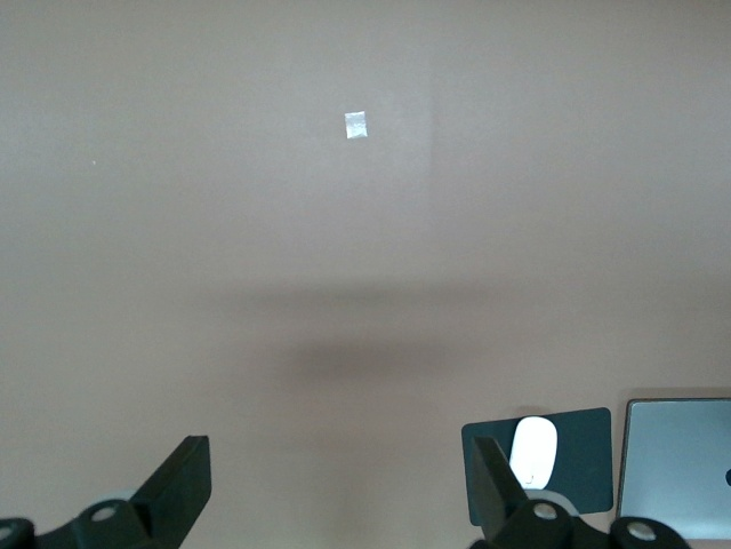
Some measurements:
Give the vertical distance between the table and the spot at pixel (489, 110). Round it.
0cm
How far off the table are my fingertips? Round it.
41cm
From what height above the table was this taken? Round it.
56cm
